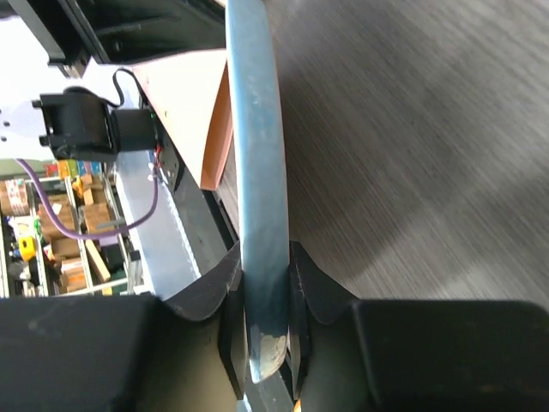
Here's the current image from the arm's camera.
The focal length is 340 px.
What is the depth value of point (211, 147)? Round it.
Around 0.32 m
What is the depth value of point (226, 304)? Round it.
Around 0.08 m
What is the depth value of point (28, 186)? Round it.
Around 3.57 m
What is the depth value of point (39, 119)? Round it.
Around 0.40 m
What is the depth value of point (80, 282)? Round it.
Around 3.57 m
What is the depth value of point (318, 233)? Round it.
Around 0.24 m
